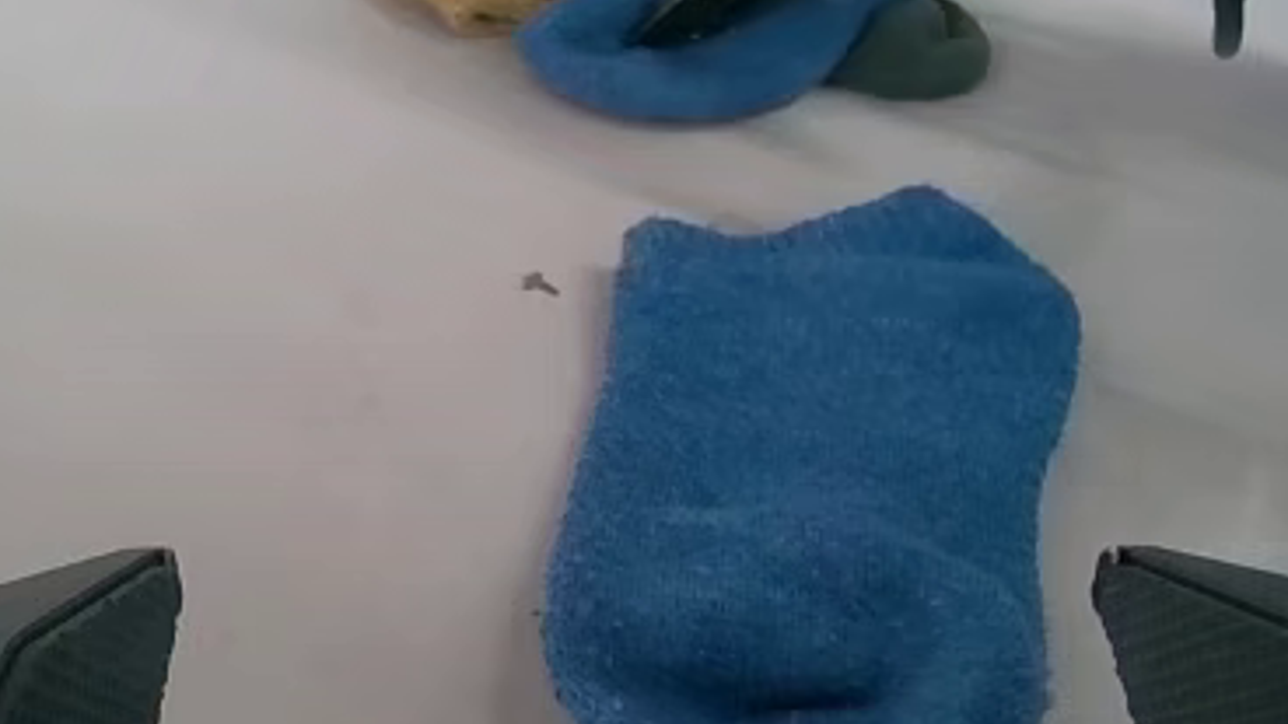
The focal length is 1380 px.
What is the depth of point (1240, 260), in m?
0.32
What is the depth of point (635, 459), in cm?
22.6
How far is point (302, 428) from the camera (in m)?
0.24
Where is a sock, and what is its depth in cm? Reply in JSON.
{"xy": [796, 564], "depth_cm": 20.4}
